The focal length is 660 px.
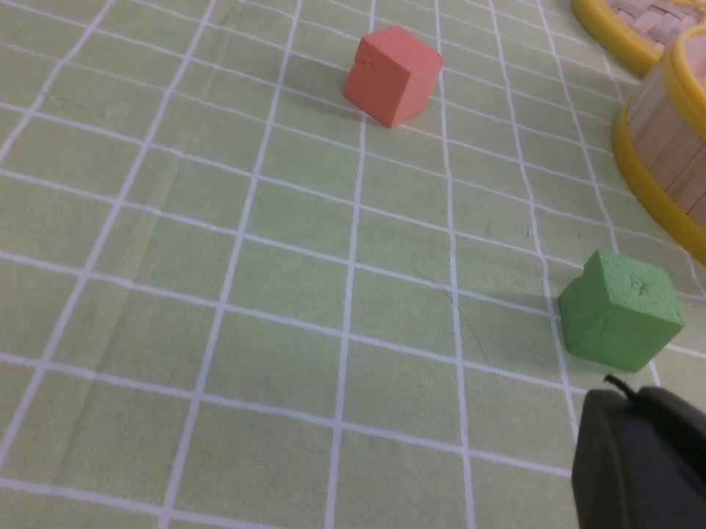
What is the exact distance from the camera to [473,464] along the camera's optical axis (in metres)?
0.23

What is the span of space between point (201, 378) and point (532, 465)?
4.85 inches

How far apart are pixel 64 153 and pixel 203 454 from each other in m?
0.14

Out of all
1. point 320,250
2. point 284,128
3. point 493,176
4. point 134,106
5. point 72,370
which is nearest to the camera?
point 72,370

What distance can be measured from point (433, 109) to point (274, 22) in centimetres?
10.8

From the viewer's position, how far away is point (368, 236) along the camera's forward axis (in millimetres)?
297

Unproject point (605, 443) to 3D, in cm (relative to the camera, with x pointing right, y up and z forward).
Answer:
(3.8, -2.7, 9.9)

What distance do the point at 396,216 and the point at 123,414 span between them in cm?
15.7

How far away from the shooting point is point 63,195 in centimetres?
25.7

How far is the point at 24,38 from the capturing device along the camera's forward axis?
31.3cm

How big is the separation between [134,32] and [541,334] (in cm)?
25.1

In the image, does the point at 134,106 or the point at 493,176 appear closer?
the point at 134,106

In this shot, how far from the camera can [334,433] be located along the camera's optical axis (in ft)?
0.74

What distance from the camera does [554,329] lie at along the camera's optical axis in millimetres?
295

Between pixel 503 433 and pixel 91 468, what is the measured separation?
0.467 ft

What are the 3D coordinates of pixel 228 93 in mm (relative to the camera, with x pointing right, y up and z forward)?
(-62, 86, 336)

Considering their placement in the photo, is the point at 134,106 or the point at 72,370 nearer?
the point at 72,370

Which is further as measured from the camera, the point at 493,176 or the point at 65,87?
the point at 493,176

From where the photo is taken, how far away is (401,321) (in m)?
0.27

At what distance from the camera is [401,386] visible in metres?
0.25

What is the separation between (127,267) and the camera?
0.24 meters

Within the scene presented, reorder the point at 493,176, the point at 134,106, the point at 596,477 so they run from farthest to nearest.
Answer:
1. the point at 493,176
2. the point at 134,106
3. the point at 596,477

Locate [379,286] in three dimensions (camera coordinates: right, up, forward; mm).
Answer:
(11, -9, 279)
